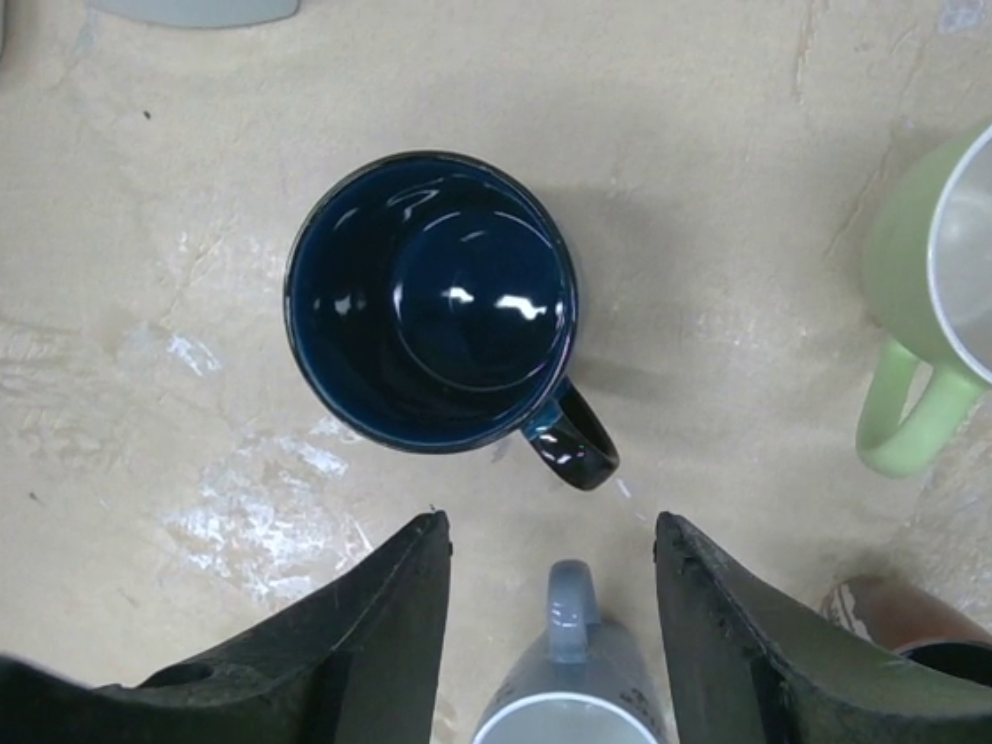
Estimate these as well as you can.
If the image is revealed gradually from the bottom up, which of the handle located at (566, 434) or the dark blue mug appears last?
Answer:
the dark blue mug
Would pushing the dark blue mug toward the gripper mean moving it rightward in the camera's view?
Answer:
yes
